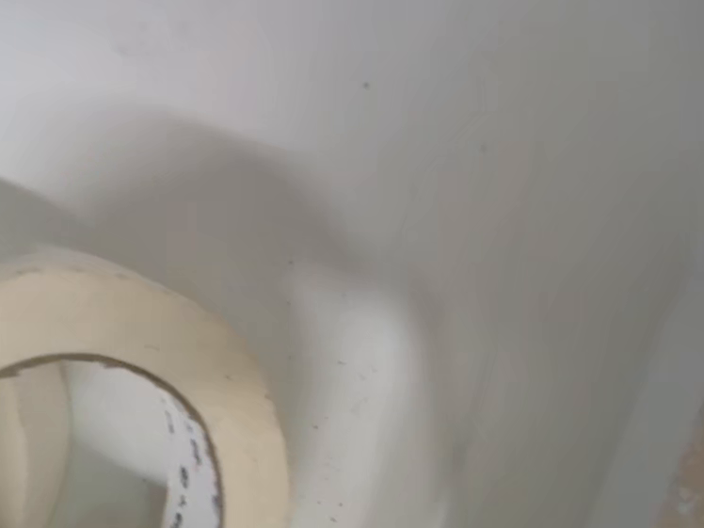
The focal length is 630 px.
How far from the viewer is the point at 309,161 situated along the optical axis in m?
0.189

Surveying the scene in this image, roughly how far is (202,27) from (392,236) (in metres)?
0.079

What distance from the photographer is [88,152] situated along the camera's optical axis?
0.600 feet

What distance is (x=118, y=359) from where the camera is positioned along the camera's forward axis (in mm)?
136

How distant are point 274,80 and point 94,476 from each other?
0.417 ft

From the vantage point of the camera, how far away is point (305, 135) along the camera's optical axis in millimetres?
189

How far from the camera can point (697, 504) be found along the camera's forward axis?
20.5 cm

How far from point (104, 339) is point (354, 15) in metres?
0.111

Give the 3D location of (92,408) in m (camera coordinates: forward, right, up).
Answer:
(0.187, -0.082, -0.043)

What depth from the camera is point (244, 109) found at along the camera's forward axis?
187 mm

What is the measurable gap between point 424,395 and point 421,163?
0.062m

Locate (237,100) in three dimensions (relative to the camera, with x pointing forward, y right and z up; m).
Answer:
(0.187, -0.034, 0.044)

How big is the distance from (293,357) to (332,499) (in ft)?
0.138

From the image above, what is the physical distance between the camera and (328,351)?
192 mm

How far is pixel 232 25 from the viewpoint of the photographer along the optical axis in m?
0.186

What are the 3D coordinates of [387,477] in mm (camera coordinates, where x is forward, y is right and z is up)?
(196, 9, -59)

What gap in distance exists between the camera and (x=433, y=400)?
0.197m

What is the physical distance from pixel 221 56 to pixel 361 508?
13.1 cm
